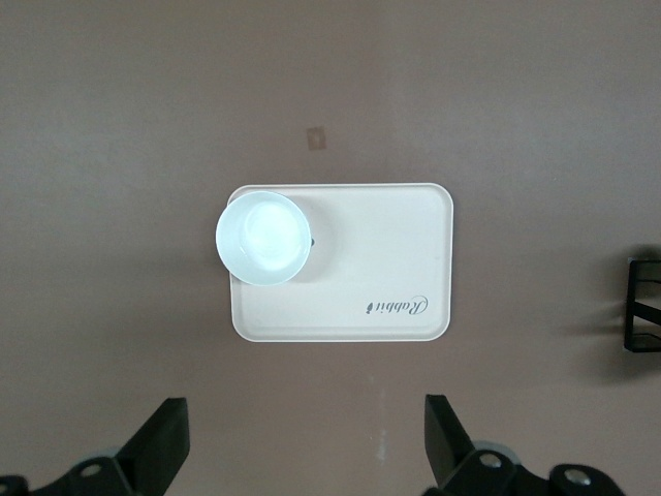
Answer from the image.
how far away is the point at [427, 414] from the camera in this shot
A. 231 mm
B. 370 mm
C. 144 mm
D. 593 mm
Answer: C.
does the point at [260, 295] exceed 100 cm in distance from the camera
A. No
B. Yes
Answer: A.
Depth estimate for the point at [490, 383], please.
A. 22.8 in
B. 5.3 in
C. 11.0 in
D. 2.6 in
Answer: A.
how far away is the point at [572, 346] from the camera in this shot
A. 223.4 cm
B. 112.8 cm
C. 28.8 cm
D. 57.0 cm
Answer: D.
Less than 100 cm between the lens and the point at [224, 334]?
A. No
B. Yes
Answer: B.
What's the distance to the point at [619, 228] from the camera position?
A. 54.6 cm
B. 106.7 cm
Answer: A.
